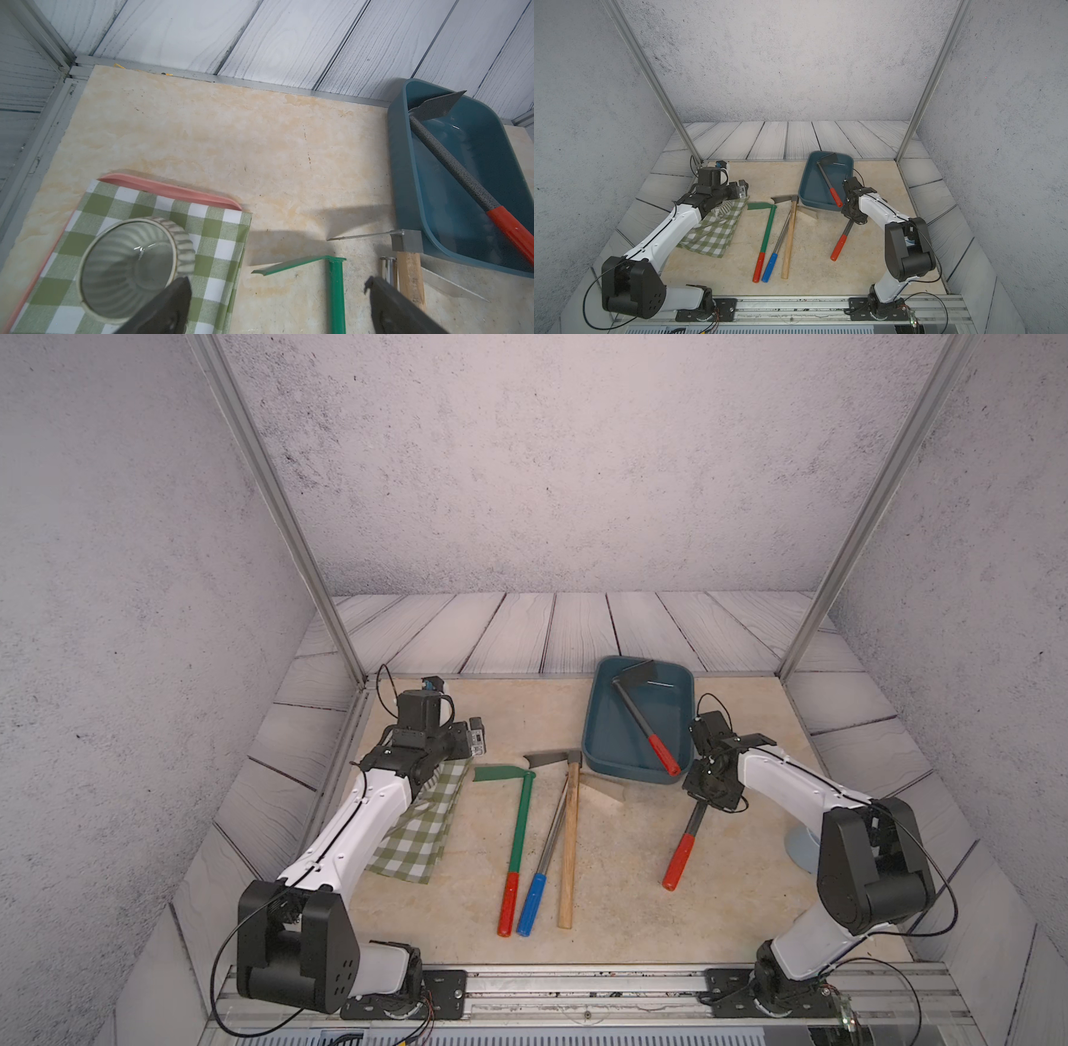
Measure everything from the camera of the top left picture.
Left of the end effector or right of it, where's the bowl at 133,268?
left
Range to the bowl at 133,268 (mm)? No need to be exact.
235
